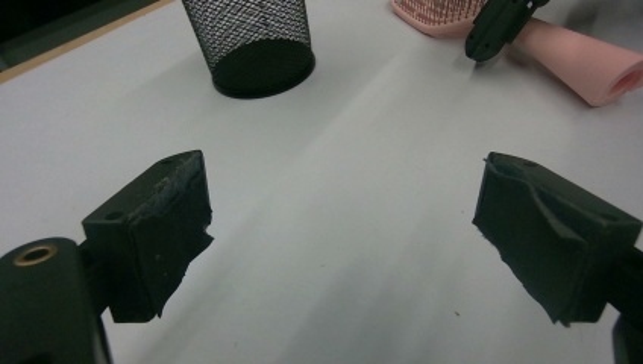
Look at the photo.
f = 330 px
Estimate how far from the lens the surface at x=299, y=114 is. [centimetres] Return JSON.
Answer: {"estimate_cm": 21.9}
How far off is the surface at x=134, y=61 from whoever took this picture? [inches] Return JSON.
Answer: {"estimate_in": 12.2}
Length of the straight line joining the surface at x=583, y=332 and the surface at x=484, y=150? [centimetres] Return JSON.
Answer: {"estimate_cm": 9.4}
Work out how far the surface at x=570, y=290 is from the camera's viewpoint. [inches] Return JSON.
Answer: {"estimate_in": 2.6}
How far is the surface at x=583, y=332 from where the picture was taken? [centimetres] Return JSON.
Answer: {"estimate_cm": 11.2}
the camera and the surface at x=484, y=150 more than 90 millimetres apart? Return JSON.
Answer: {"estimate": true}
